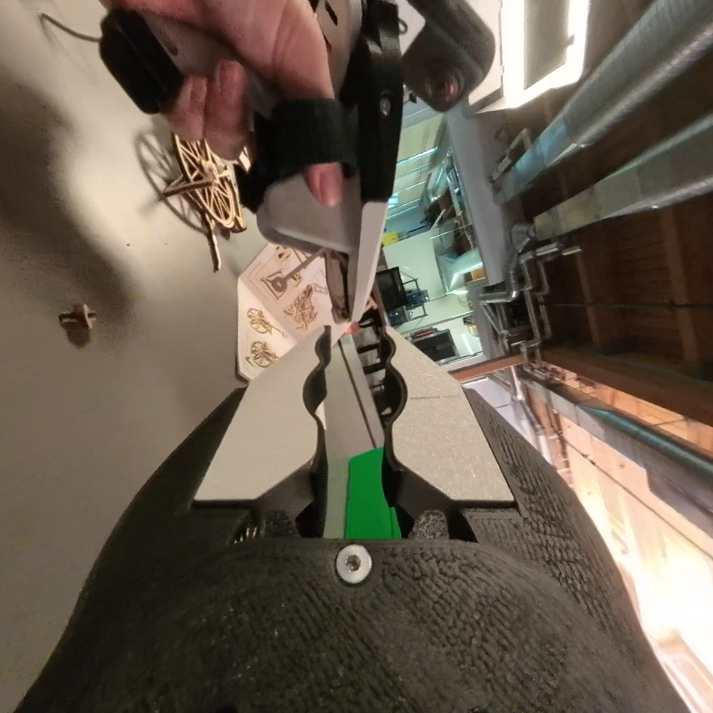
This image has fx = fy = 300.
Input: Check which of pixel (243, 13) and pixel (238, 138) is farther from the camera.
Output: pixel (238, 138)
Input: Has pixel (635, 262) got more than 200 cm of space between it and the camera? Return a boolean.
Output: true
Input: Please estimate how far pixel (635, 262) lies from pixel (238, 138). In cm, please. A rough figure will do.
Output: roughly 450 cm
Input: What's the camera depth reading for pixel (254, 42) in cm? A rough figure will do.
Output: roughly 11 cm
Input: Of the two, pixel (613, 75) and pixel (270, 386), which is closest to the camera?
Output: pixel (270, 386)
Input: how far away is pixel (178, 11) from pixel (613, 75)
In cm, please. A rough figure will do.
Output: roughly 329 cm
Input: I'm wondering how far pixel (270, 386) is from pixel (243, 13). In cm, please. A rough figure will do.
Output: roughly 14 cm
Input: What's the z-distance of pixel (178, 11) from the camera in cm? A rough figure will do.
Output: roughly 11 cm
